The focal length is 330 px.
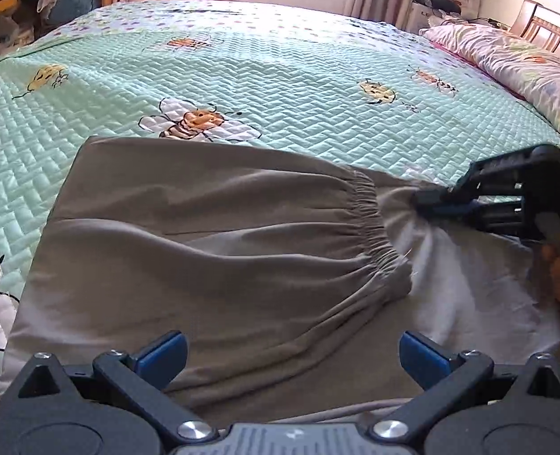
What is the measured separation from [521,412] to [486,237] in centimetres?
26.3

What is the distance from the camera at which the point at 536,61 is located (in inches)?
34.19

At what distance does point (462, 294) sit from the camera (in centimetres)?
22.5

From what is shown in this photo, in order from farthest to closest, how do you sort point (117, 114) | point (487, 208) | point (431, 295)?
point (117, 114) > point (487, 208) > point (431, 295)

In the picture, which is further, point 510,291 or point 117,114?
point 117,114

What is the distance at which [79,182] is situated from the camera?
0.223 meters

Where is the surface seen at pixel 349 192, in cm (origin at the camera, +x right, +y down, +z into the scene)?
(5.2, -2.7, 24.6)

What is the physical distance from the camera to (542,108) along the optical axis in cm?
81.3

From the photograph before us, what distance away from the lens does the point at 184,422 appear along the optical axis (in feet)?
0.201

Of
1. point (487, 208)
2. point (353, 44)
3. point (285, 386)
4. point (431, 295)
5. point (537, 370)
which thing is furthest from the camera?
point (353, 44)

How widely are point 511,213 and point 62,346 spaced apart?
1.176 ft

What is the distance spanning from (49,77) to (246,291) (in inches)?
21.12

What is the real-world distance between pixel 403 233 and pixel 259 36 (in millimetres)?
691

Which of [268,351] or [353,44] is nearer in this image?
[268,351]

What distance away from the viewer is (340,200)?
24.2cm

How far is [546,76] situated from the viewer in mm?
784

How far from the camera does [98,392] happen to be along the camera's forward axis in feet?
0.255

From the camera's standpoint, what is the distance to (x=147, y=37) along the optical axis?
671 mm

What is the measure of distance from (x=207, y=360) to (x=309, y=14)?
56.89 inches

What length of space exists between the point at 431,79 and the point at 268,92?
51.2cm

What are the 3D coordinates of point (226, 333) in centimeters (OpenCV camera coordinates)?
(-3.1, 5.9, 17.8)

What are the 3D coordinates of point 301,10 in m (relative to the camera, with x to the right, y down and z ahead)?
(0.087, -0.989, 1.280)

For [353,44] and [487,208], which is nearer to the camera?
[487,208]
